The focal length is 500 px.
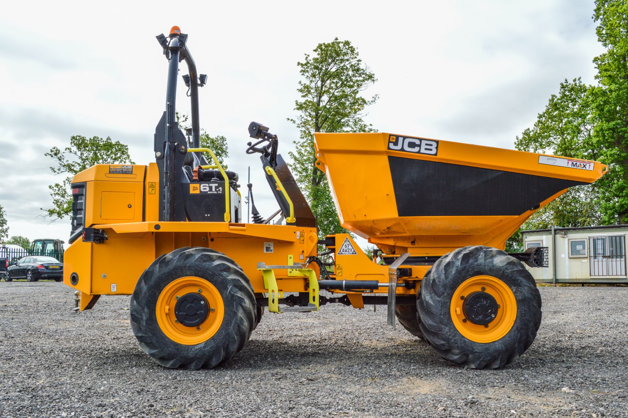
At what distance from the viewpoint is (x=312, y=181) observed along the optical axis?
15.0 meters

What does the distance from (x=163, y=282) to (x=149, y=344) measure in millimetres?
641

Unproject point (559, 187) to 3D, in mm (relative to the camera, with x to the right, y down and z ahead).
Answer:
(2874, -254, 5801)

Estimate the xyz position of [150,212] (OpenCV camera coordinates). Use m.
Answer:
(-1.89, 0.04, 5.74)

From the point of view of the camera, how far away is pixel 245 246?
5.85 meters

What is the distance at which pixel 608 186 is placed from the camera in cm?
2491

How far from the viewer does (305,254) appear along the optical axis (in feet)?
19.6

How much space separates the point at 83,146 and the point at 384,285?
2671 centimetres

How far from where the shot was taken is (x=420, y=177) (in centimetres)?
559

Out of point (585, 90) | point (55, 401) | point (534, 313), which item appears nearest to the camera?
point (55, 401)

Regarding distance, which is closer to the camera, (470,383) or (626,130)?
(470,383)

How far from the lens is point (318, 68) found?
22781 millimetres

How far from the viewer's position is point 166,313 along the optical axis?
17.0 ft

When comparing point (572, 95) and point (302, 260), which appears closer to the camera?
point (302, 260)

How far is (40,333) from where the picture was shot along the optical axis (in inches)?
306

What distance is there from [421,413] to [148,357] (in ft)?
11.4

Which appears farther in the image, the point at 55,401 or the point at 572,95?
the point at 572,95

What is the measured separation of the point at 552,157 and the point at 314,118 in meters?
16.5

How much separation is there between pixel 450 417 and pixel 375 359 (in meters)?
2.11

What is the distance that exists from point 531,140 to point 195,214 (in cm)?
3087

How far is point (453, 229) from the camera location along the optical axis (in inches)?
230

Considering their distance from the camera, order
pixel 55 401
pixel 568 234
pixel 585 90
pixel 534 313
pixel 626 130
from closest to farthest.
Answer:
pixel 55 401, pixel 534 313, pixel 568 234, pixel 626 130, pixel 585 90

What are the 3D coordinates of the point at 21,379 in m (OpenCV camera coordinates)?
(-2.79, 1.62, 4.73)
